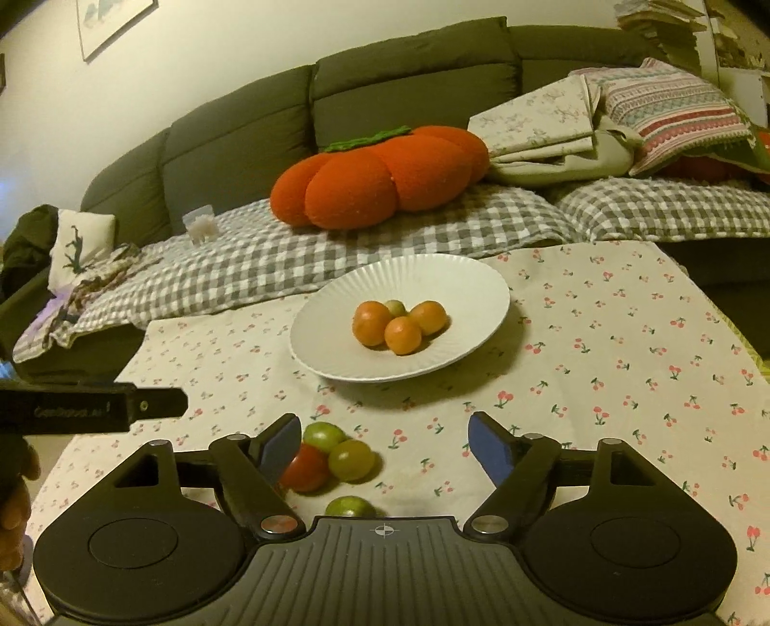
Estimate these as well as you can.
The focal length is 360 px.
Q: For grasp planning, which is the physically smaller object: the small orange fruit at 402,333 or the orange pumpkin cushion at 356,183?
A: The small orange fruit
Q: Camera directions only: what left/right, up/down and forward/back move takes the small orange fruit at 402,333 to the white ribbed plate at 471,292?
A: Right 7.2 centimetres, up 4.1 centimetres, forward 3.9 centimetres
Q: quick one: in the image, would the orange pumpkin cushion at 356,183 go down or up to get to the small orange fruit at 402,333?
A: Down
